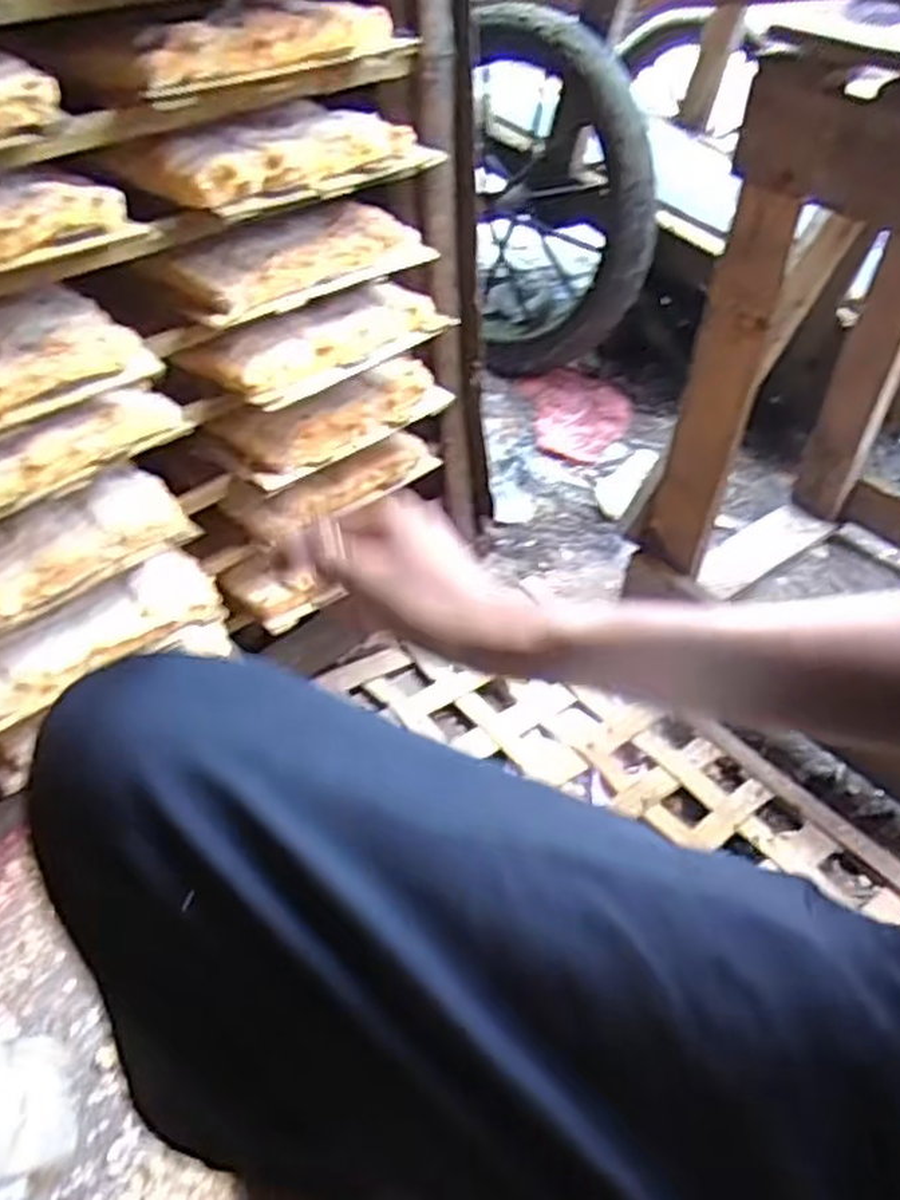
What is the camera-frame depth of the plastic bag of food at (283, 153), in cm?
71.2
